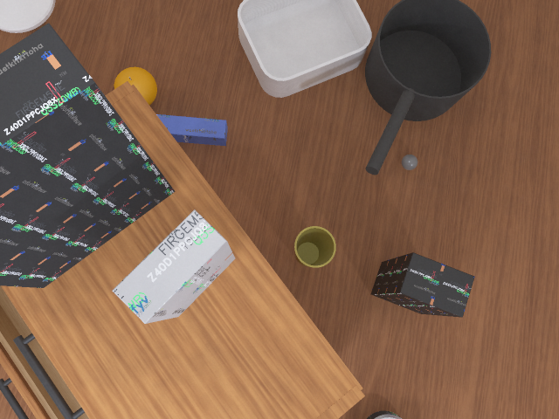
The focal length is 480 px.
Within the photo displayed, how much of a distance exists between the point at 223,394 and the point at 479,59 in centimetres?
72.4

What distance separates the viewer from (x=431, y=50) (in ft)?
3.148

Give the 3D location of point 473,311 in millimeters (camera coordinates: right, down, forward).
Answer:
(351, 184, 871)

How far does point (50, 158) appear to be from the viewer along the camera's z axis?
0.342 meters

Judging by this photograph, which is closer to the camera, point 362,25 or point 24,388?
point 24,388

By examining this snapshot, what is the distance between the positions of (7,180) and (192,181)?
0.292 meters

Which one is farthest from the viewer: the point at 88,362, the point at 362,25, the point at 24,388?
the point at 362,25

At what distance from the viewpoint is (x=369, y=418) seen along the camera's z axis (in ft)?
2.665

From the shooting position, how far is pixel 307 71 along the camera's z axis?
86.5cm

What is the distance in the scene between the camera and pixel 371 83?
35.97 inches

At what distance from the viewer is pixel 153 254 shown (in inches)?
16.19

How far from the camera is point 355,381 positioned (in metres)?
0.574

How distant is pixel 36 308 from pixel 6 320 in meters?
0.286

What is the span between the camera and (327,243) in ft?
2.640

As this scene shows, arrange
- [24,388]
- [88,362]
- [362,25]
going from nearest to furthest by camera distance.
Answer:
[88,362], [24,388], [362,25]

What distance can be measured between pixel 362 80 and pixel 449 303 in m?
0.469

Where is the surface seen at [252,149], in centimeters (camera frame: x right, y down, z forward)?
(-5.0, -11.3, 90.7)

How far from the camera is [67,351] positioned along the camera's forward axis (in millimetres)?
565

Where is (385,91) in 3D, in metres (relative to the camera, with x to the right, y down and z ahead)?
(0.193, -0.215, 0.877)

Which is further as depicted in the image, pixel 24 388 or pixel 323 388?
pixel 24 388

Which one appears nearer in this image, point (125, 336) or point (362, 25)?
point (125, 336)

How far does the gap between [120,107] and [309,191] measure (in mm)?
391

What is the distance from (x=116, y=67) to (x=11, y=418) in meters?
0.645
